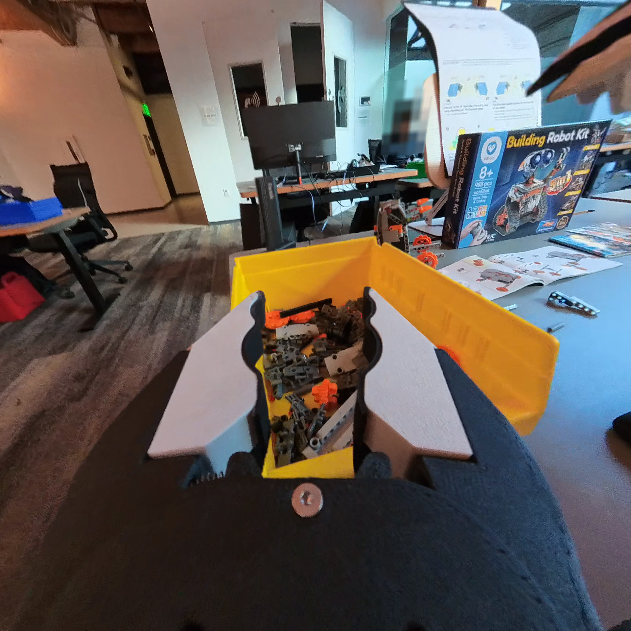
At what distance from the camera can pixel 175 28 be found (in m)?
3.248

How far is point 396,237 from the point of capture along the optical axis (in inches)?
20.69

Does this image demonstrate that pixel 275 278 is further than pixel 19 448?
No

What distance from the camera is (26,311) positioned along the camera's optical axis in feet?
6.810

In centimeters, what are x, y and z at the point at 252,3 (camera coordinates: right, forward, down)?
(-79.3, 331.8, -391.0)

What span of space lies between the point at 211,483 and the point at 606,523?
263 millimetres

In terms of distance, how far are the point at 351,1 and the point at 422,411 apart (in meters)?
5.570

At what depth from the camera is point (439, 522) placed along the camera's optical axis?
0.047 metres

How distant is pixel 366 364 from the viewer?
11.12 inches

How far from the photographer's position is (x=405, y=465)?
0.212ft

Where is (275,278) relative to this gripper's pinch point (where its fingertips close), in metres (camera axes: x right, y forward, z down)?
(-0.058, 0.239, -0.040)

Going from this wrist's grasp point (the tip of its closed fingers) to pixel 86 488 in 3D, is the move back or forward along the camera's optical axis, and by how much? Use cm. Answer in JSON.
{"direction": "back", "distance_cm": 9.7}

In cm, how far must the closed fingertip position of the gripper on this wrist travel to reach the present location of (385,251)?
25.1

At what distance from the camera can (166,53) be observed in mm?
3332

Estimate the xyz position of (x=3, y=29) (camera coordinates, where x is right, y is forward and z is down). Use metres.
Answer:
(-5.055, 4.289, -4.640)

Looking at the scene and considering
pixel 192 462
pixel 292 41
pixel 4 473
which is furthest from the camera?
pixel 292 41

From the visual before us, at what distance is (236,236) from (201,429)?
400.3 cm

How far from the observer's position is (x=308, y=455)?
203 millimetres

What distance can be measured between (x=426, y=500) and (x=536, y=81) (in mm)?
377

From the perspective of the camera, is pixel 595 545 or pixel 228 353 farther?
pixel 595 545

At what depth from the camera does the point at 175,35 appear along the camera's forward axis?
3.276 metres

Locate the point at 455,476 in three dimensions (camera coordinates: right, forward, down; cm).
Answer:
(3.0, 5.7, 3.5)

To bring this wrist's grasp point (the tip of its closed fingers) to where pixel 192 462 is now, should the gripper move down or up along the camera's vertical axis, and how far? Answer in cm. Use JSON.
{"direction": "down", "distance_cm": 4.8}

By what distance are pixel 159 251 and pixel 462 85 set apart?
369.3cm

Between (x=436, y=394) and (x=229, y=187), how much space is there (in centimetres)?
481.9

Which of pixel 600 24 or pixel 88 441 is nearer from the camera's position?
pixel 600 24

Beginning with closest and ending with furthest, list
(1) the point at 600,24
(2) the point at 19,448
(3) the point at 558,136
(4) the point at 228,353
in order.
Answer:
1. (4) the point at 228,353
2. (1) the point at 600,24
3. (3) the point at 558,136
4. (2) the point at 19,448
